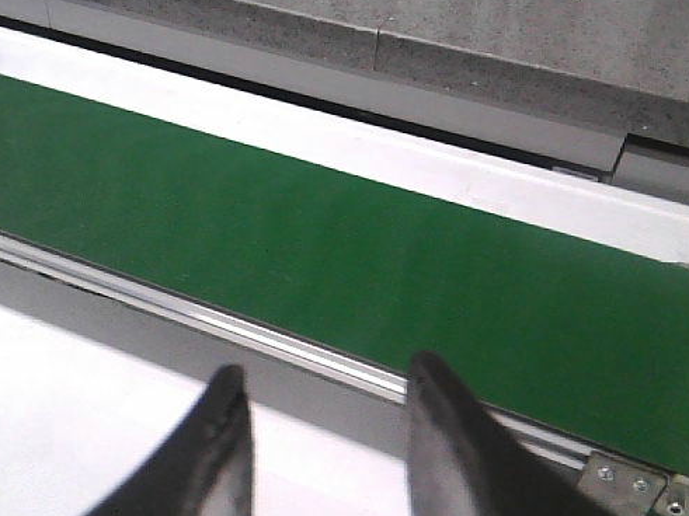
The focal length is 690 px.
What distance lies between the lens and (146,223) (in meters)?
0.427

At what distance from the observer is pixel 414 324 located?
0.385 metres

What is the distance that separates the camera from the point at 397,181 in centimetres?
59.9

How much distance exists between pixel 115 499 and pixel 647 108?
22.32 inches

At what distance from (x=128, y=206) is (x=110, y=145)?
0.071m

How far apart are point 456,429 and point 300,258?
33.0cm

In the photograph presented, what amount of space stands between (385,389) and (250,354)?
11.6 cm

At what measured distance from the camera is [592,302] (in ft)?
1.340

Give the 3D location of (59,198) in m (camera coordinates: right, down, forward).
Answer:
(-0.182, -0.038, 0.437)

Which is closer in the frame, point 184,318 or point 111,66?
point 184,318

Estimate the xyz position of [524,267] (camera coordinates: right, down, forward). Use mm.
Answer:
(109, 5, 424)

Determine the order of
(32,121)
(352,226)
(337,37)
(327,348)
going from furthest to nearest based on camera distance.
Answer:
1. (337,37)
2. (32,121)
3. (352,226)
4. (327,348)

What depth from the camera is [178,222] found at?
16.92 inches

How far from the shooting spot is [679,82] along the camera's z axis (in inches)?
22.18

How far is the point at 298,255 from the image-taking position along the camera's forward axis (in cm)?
41.7

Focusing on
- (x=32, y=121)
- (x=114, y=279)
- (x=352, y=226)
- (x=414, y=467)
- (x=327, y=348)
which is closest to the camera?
(x=414, y=467)

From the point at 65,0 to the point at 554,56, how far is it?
47.8cm

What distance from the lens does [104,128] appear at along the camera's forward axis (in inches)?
19.52

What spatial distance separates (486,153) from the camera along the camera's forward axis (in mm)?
648

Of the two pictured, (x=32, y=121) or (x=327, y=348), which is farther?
(x=32, y=121)

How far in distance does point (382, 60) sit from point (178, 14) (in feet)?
0.678

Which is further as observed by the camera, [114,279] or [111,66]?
[111,66]

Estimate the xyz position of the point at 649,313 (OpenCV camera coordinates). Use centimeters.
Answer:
(17.3, 3.1, 40.5)
